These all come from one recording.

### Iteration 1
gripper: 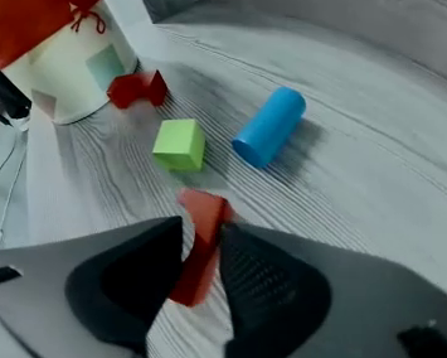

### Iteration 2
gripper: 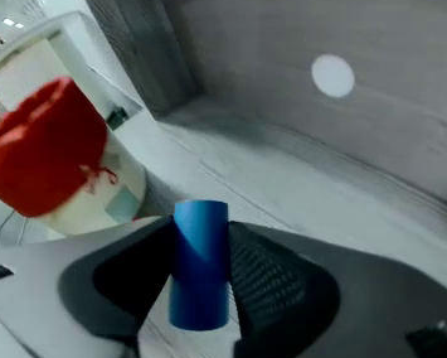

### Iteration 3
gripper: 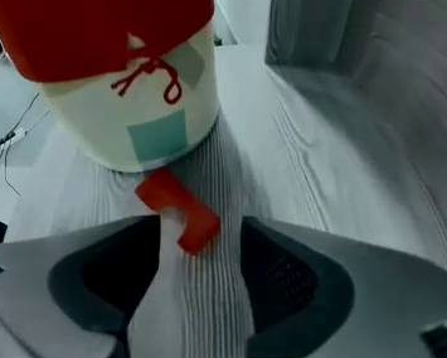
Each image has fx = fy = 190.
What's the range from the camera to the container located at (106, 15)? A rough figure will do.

~5 centimetres

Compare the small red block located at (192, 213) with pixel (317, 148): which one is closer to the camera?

the small red block located at (192, 213)

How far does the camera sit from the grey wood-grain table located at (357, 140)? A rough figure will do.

~19 centimetres

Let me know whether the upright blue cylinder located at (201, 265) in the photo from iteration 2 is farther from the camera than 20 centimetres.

no

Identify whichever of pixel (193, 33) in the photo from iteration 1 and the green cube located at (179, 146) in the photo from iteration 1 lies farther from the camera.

pixel (193, 33) in the photo from iteration 1

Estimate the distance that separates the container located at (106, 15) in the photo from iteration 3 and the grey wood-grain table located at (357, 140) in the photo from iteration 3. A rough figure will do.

~25 centimetres

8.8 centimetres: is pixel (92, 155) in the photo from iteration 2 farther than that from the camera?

yes

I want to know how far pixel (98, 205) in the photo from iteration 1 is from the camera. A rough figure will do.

~16 centimetres

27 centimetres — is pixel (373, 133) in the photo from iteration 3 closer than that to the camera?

yes

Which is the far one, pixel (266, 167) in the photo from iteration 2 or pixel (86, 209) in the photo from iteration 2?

pixel (266, 167) in the photo from iteration 2

